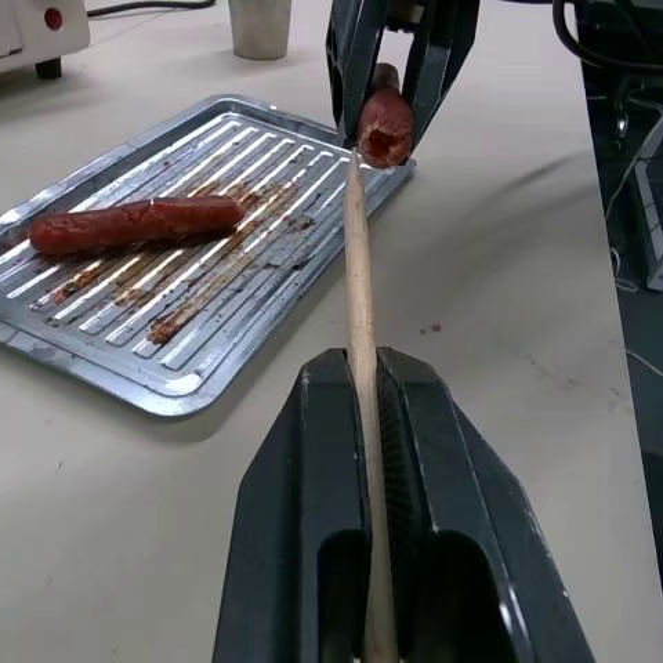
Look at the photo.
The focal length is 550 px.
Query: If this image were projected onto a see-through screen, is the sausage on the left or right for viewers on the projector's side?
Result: left
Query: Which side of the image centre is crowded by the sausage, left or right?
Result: left
